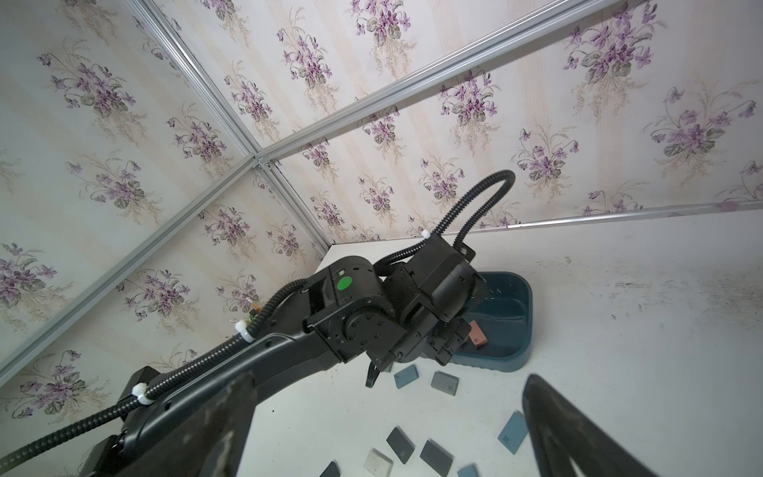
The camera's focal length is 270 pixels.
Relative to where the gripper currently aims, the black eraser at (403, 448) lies 30 millimetres right and 393 millimetres down.
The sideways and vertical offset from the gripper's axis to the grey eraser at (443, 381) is 104 millimetres right and 340 millimetres down.
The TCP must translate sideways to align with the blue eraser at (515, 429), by 186 millimetres right.
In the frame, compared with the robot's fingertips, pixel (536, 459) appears lower.
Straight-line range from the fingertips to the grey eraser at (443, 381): 439 millimetres.
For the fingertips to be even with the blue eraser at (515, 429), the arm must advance 167 millimetres.
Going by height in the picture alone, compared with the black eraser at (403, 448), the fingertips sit higher.
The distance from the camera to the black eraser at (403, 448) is 435 millimetres.
